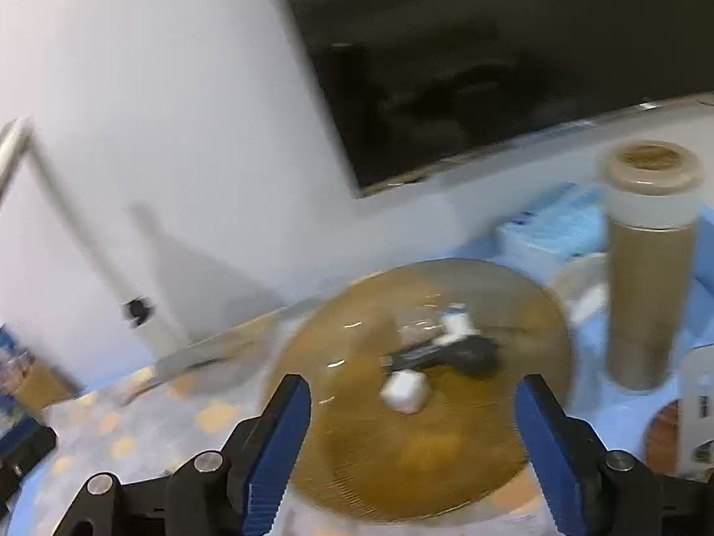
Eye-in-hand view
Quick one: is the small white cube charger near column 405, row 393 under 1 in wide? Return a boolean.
False
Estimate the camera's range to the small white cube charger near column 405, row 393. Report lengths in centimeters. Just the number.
35.7
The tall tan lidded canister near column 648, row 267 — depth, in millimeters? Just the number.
223
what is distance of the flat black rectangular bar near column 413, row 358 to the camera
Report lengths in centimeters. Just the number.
38.9
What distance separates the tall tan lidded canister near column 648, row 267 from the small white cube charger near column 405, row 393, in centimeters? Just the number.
23.5
